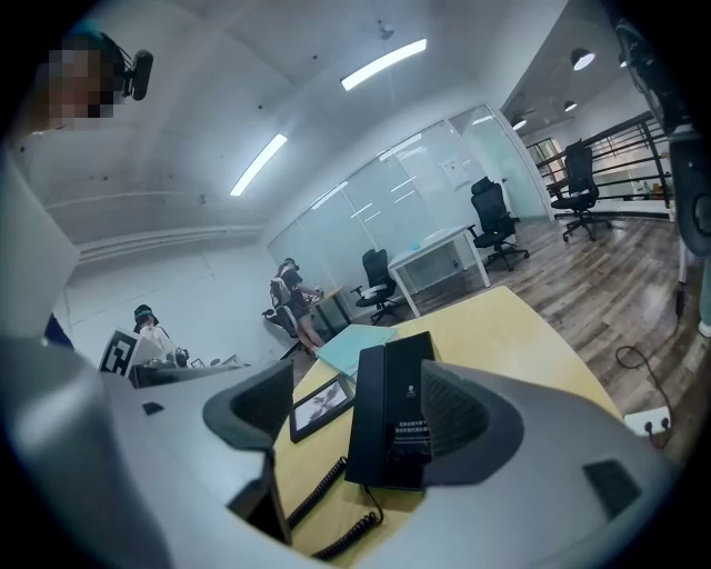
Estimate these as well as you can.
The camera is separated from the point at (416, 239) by 8.6 ft.
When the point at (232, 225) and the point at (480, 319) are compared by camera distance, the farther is the point at (232, 225).
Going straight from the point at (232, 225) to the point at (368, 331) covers 12.4 ft.
